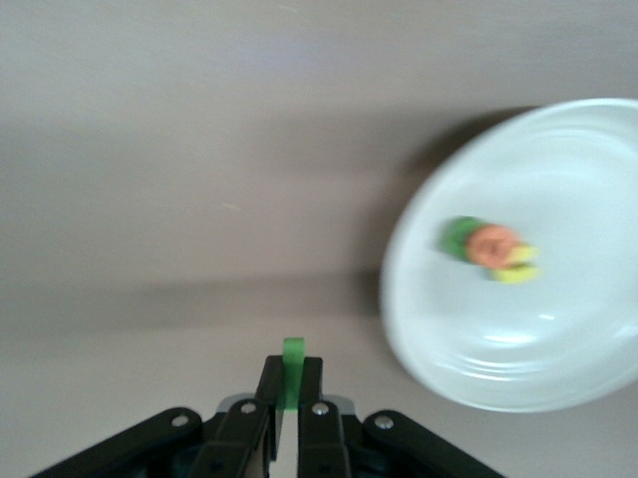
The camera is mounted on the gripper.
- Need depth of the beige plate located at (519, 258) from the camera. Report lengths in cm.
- About 22.8cm from the camera.
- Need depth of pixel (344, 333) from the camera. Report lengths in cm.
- About 25.5cm from the camera.
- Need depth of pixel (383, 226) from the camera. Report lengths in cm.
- About 22.9cm from the camera.
